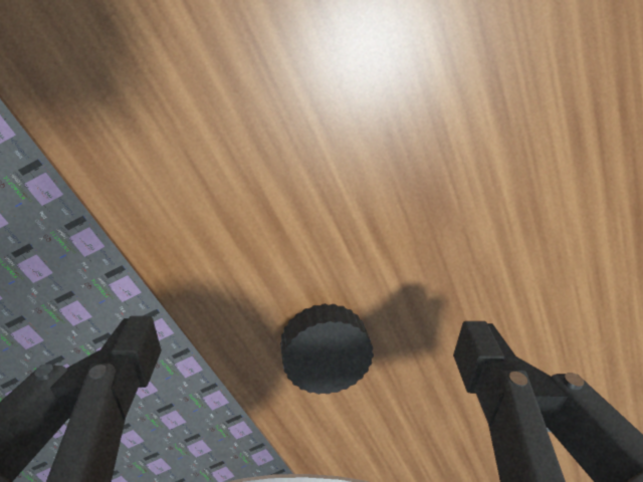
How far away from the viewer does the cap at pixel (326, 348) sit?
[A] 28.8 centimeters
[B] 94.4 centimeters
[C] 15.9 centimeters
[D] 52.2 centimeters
[C]
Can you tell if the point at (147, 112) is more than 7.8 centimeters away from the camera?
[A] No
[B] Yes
[B]
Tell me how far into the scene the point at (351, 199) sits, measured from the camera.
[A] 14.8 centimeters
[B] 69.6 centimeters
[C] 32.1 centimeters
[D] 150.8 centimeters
[A]
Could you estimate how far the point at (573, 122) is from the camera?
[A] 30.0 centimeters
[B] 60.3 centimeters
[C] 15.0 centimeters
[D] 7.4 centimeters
[C]
